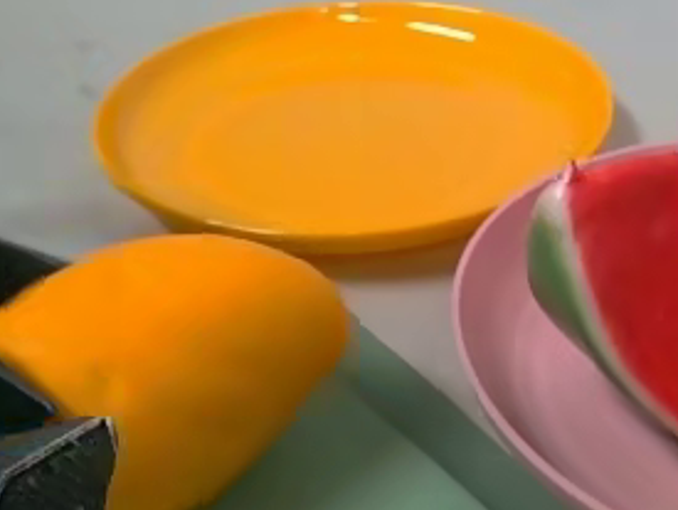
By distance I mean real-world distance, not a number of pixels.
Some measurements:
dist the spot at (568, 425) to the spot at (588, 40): 270 mm
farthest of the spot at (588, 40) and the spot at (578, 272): the spot at (588, 40)
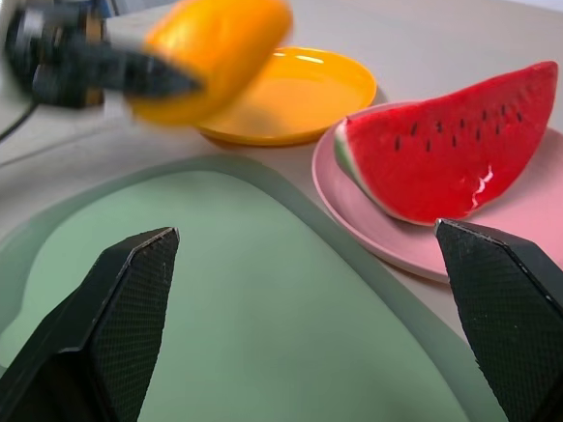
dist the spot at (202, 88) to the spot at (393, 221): 141 mm
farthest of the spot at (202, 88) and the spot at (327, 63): the spot at (327, 63)
